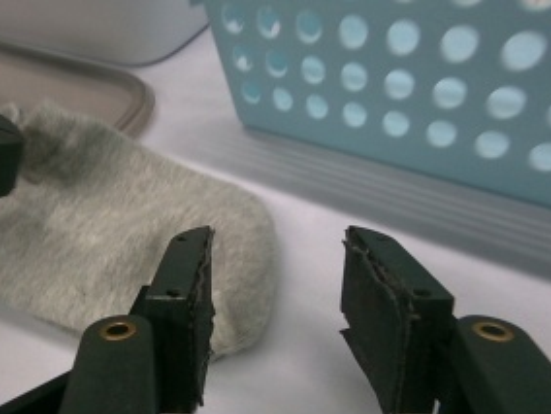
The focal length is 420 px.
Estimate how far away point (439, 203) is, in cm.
14.6
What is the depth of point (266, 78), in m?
0.161
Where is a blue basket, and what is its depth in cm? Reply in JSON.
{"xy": [486, 92], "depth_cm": 11.7}
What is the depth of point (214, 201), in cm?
16.0
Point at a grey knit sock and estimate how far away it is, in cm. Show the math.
Position in the image: (59, 247)
Endpoints: (52, 322), (137, 145)
Span in pixels = √((137 − 52)² + (322 − 145)²) = 196 px
Real span ≈ 7.8 cm
Depth = focal length × real span / span in pixels = 420 × 7.8 / 196 = 16.7 cm
